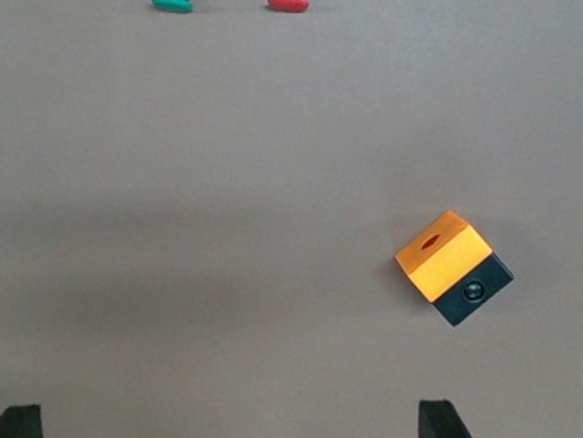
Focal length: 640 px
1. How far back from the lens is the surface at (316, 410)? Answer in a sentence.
Relative to the camera, the surface at (316, 410) sits at a depth of 27.0 inches.
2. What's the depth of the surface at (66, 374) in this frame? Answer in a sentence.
Seen from the camera, the surface at (66, 374) lies at a depth of 26.5 inches.
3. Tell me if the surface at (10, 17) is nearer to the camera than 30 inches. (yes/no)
Yes.
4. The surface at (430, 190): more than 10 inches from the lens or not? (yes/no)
Yes.
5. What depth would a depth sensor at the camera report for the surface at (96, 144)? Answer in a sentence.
The picture puts the surface at (96, 144) at a depth of 24.6 inches.
